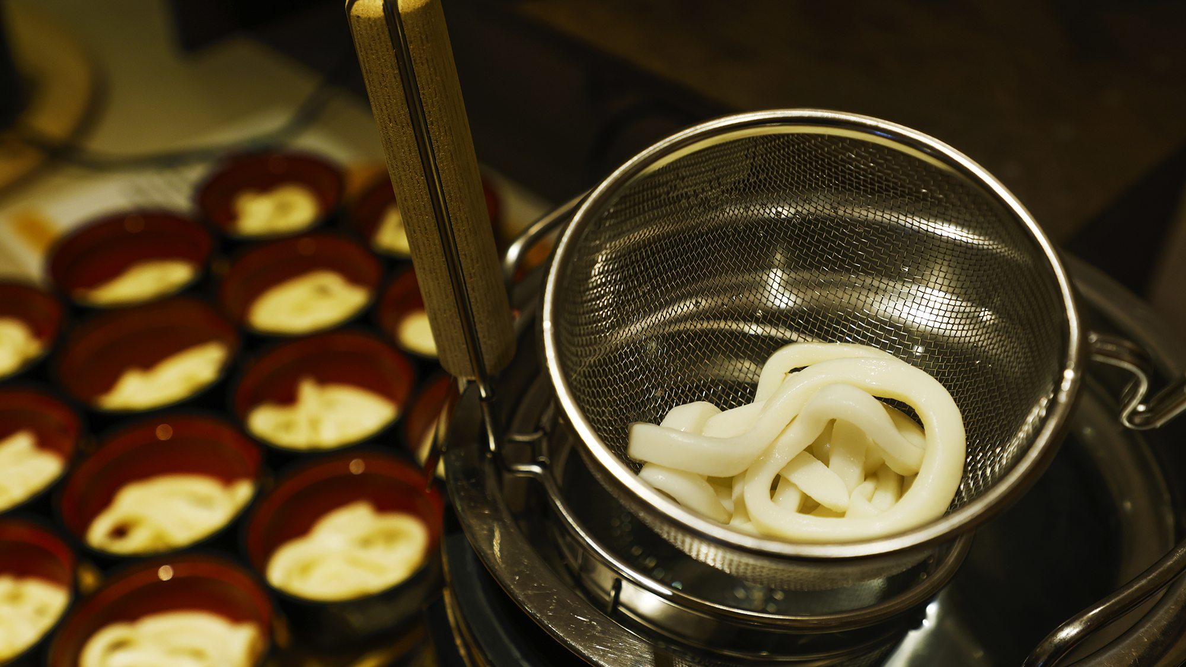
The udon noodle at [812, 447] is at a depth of 13.3 inches.
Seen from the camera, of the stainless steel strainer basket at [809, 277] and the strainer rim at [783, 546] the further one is the stainless steel strainer basket.
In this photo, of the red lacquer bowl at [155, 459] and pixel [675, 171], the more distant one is the red lacquer bowl at [155, 459].
